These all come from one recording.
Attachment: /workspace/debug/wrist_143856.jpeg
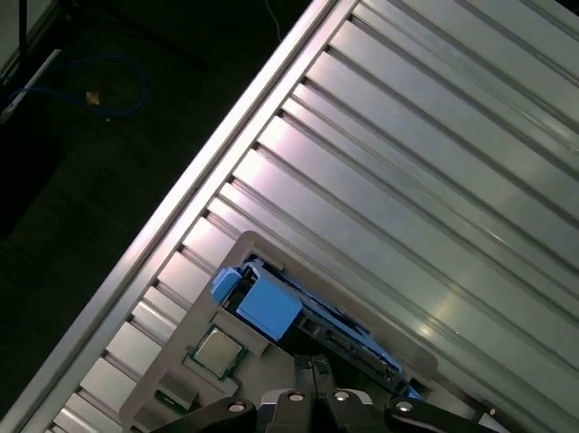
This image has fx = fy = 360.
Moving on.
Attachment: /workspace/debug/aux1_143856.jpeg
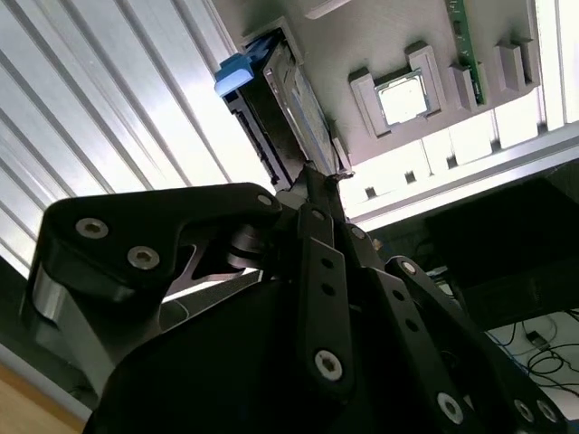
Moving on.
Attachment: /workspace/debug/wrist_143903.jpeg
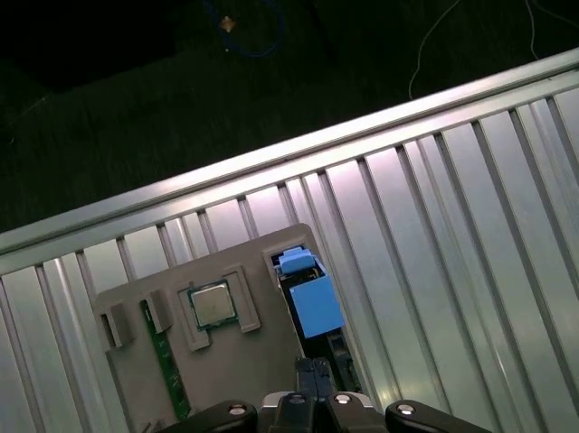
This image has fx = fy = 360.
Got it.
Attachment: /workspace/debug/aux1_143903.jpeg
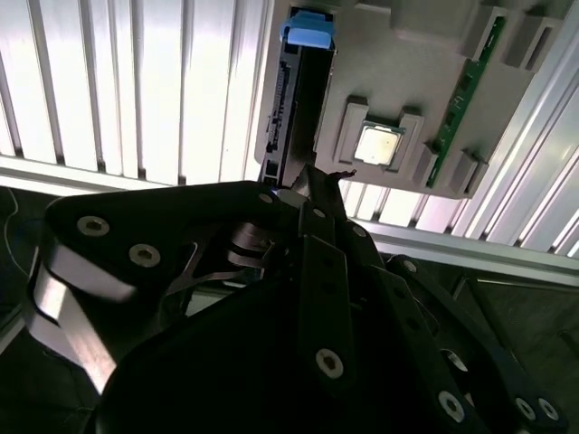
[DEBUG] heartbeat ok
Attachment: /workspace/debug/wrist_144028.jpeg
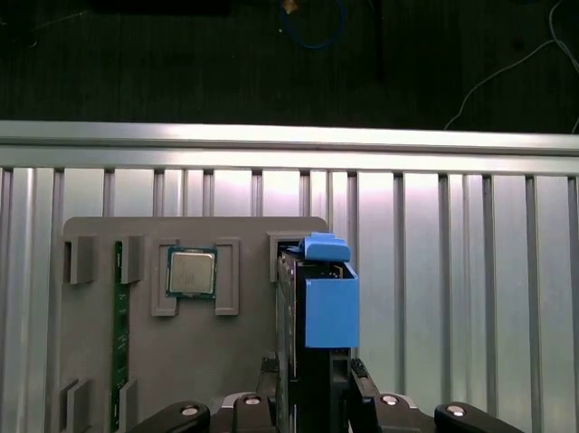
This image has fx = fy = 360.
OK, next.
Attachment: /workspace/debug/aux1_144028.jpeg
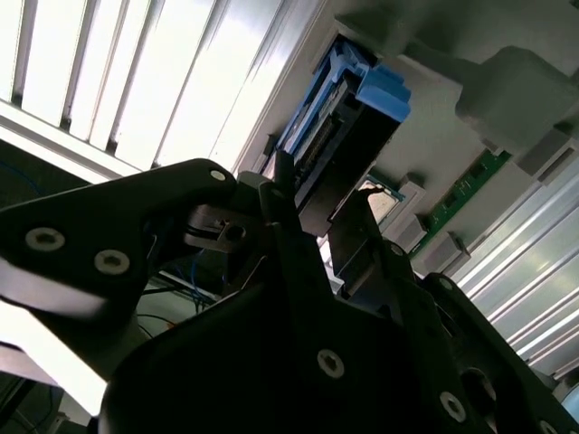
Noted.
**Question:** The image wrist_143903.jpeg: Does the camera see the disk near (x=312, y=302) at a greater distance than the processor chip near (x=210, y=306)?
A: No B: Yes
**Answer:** A

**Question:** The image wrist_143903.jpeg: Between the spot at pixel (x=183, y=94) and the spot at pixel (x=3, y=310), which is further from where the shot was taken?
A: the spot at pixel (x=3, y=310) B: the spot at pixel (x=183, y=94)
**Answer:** B

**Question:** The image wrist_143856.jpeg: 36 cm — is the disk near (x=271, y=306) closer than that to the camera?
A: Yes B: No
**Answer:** A

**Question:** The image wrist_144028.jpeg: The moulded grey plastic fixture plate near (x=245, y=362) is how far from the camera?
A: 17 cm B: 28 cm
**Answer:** B

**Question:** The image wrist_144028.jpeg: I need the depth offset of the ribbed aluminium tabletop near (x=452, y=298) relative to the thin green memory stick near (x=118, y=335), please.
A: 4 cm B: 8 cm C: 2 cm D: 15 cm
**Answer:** A

